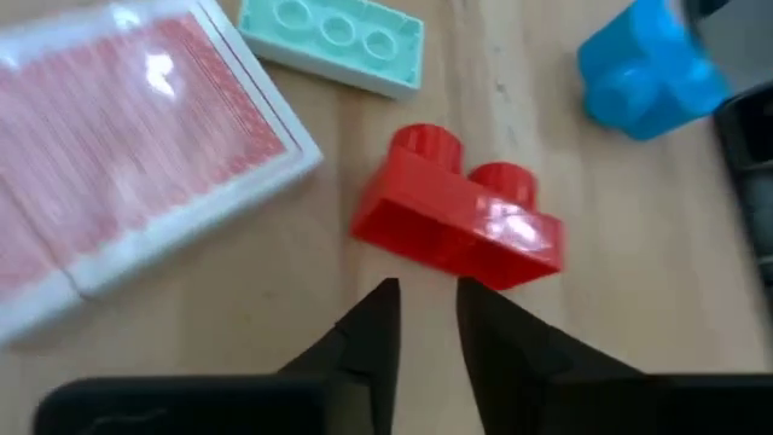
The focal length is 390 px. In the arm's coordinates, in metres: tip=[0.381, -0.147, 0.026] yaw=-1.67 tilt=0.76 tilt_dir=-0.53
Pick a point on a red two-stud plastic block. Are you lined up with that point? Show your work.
Red two-stud plastic block: pixel (463, 226)
Spot straight below the gripper: (392, 300)
Error right in the image: about 0.008 m
Error up in the image: about 0.018 m
Image right, in the arm's axes = (cos(yaw), sin(yaw)) = (cos(-1.67), sin(-1.67)) = (-0.099, -0.995)
Image up, in the arm's axes = (-sin(yaw), cos(yaw)) = (0.995, -0.099)
Move = error right * image right + error up * image up = 0.008 * (-0.099, -0.995) + 0.018 * (0.995, -0.099) = (0.017, -0.010) m
Target = tip + move = (0.381, -0.147) + (0.017, -0.010) = (0.398, -0.157) m
Distance to move = sqrt(0.017^2 + (-0.010)^2) = 0.01972 m
Lined up (within 0.02 m)? 0.01972 < 0.02, so yes
